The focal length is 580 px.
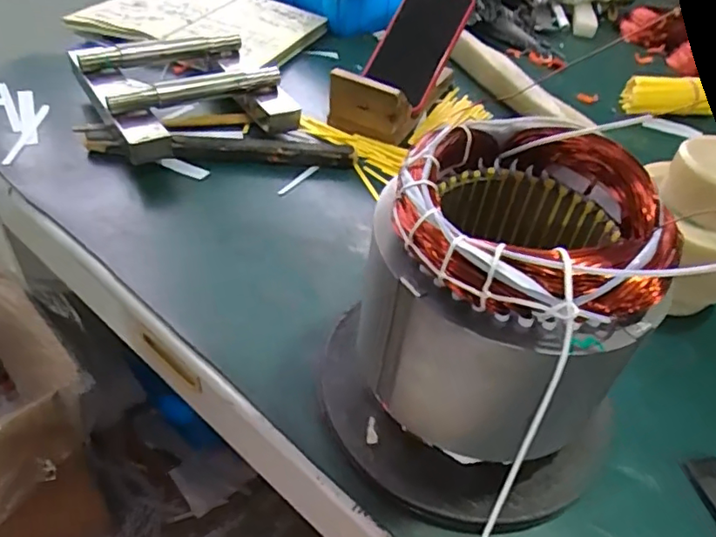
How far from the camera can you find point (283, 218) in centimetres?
52.0

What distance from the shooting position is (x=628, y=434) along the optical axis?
0.379 meters

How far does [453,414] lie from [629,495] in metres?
0.131

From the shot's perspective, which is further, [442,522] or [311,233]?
[311,233]

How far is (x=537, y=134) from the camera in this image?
0.332 metres

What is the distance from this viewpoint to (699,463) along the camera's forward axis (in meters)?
0.372

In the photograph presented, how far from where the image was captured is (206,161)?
0.562 m

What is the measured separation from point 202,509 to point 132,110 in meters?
0.747

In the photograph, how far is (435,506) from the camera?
1.107 ft

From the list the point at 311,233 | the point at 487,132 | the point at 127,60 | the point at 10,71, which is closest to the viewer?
the point at 487,132

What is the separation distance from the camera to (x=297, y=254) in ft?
1.594

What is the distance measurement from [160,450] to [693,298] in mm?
941

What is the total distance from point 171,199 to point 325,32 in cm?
40.5

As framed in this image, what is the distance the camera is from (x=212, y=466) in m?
1.061

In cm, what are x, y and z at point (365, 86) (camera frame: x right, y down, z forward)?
(0.8, -18.5, 58.8)

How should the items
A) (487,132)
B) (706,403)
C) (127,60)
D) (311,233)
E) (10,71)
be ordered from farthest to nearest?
(10,71) > (127,60) > (311,233) > (706,403) > (487,132)

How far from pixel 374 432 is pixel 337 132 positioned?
0.357 metres

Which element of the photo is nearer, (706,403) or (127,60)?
(706,403)

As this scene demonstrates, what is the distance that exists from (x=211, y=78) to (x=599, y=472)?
0.485 meters

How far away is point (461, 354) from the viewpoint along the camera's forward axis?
27.8 cm

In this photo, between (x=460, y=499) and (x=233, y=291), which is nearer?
(x=460, y=499)

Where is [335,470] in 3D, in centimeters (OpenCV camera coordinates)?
(-1.4, 12.5, 35.8)

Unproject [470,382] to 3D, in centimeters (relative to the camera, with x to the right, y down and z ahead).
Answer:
(5.7, 5.8, 29.4)
